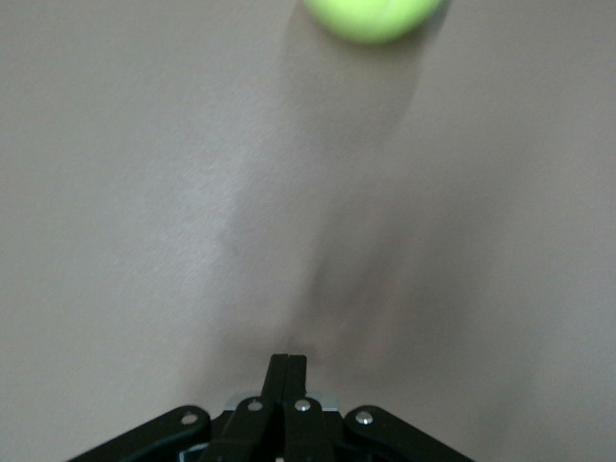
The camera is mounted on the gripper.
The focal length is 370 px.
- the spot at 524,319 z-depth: 175mm
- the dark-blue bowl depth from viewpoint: dark-blue bowl not visible
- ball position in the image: 370,18
